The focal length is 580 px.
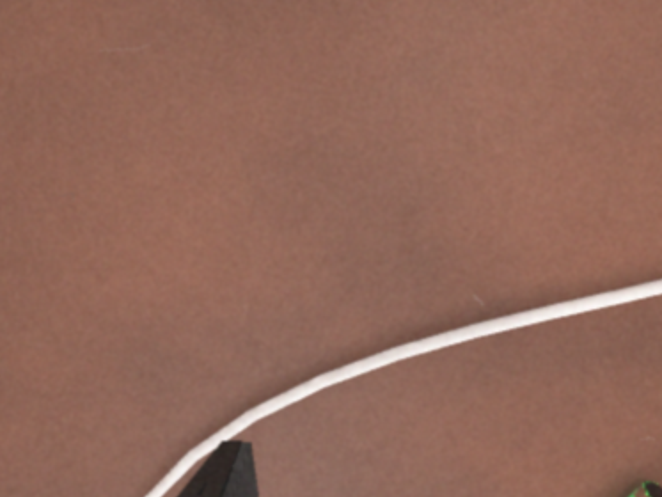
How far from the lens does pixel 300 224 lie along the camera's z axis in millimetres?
159

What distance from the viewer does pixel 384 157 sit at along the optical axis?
147 mm

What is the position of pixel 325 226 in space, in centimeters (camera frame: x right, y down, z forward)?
(-0.1, -0.6, 15.8)

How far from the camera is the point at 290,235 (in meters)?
0.160

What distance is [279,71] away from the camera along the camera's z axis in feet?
0.458

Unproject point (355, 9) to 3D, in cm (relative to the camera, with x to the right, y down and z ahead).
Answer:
(0.6, -5.4, 13.1)

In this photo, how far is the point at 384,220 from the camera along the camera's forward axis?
0.156m

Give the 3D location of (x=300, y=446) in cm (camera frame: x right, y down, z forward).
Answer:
(-0.9, 6.7, 19.9)

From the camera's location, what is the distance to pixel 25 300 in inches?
6.97

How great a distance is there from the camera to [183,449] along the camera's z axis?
0.203 meters

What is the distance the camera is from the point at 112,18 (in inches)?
5.40

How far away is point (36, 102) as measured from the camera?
14.8 cm
